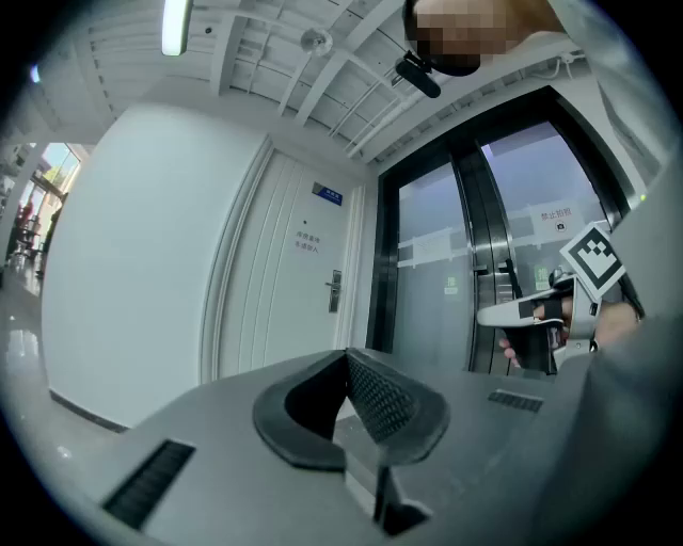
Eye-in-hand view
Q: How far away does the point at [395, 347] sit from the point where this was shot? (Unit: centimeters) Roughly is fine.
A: 121
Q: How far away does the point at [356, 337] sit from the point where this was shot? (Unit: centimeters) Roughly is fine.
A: 127
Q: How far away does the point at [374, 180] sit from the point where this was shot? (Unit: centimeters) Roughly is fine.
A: 166
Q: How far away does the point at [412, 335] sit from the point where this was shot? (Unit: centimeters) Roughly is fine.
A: 112
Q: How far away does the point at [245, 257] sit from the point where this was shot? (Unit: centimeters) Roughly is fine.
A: 93
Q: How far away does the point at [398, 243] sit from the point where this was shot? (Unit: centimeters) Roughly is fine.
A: 144
